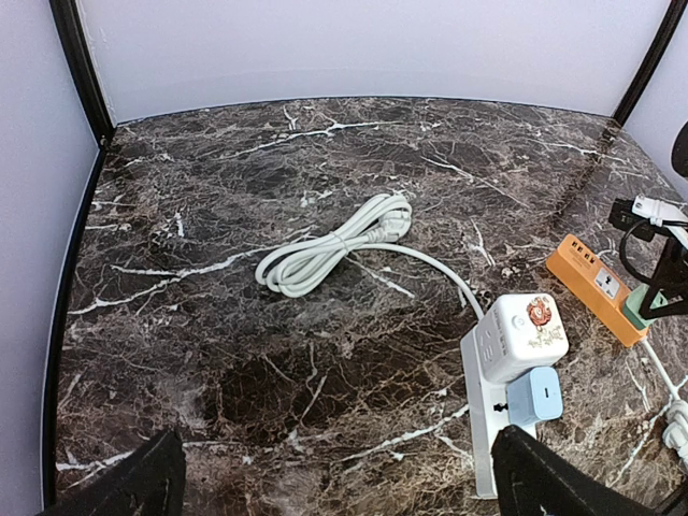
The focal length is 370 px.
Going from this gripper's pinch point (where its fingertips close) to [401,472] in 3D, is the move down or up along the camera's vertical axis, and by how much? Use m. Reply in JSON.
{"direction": "down", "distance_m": 0.122}

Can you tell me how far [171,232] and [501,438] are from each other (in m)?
0.391

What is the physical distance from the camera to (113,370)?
0.294 m

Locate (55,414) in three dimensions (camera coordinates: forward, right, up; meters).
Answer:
(0.260, -0.268, -0.148)

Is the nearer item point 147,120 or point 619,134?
point 147,120

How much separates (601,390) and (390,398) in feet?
0.797

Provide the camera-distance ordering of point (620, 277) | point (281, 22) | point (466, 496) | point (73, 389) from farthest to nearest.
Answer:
point (281, 22) → point (620, 277) → point (73, 389) → point (466, 496)

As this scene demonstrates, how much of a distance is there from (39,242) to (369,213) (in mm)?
396

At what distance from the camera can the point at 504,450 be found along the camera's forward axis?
0.085 meters

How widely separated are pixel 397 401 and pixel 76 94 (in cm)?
61.9

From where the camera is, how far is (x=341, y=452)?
275 mm

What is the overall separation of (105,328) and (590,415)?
50.5cm

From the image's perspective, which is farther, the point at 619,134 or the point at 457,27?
the point at 619,134

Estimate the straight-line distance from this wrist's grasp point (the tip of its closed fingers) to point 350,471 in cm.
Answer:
21.0

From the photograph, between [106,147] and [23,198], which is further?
[106,147]

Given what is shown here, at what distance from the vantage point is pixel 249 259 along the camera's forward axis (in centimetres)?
37.8

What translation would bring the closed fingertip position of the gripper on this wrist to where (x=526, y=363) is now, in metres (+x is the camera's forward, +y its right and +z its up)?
(0.152, 0.141, -0.025)

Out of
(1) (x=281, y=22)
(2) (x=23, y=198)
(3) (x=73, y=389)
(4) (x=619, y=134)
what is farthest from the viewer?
(4) (x=619, y=134)

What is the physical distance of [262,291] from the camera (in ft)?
1.171

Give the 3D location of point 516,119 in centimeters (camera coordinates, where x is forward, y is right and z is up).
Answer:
(60.8, 34.4, 26.4)

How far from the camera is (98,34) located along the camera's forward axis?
0.410 meters

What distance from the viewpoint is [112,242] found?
1.237 ft

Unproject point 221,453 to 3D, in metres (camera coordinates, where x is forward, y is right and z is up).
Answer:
(0.265, -0.093, -0.159)

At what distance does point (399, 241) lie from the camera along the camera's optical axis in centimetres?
40.8

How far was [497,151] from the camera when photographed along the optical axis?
21.06 inches

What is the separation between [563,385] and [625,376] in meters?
0.101

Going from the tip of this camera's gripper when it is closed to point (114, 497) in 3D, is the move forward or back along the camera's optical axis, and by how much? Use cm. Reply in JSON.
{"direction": "back", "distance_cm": 3.7}
